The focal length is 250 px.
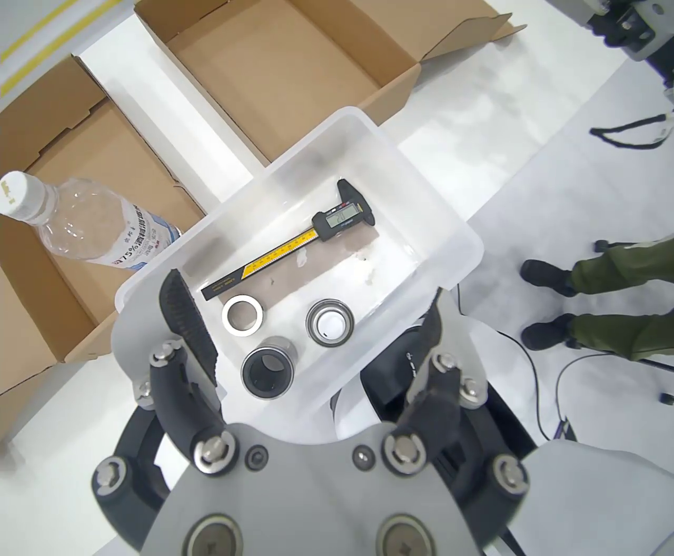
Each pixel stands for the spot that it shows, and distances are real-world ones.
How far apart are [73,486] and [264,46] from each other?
2.188ft

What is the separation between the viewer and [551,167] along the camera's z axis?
1.13m

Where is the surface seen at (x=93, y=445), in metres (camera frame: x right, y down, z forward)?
(-0.290, 0.212, 0.299)

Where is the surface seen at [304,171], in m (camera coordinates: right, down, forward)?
(-0.016, -0.127, 0.290)

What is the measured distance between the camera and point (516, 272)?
3.484 feet

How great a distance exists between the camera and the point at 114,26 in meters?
0.36

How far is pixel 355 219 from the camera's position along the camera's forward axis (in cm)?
31.3

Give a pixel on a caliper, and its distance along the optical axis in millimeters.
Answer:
(295, 244), 317 millimeters

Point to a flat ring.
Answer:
(243, 314)

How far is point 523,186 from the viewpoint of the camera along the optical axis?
1112mm

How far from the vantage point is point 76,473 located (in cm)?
29.5

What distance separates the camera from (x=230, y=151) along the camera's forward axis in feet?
1.11

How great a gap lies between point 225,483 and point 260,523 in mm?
11

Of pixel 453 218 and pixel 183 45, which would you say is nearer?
pixel 453 218

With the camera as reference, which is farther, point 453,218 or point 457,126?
point 457,126

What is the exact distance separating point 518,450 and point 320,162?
2.868 ft

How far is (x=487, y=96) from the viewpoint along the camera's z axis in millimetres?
353

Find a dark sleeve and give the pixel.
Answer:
(269, 368)

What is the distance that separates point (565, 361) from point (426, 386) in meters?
1.42

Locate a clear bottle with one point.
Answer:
(89, 222)

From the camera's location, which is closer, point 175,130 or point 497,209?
point 175,130
